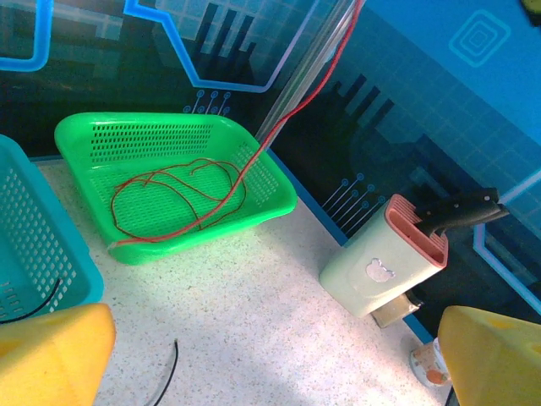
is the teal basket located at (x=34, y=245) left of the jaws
Yes
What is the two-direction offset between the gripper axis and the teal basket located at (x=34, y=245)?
You'd move 28.1 centimeters to the left and 14.4 centimeters down.
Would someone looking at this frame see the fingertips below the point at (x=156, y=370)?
No.
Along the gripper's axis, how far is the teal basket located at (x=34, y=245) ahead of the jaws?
Something like 24.2 centimeters.
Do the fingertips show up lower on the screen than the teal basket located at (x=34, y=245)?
Yes.
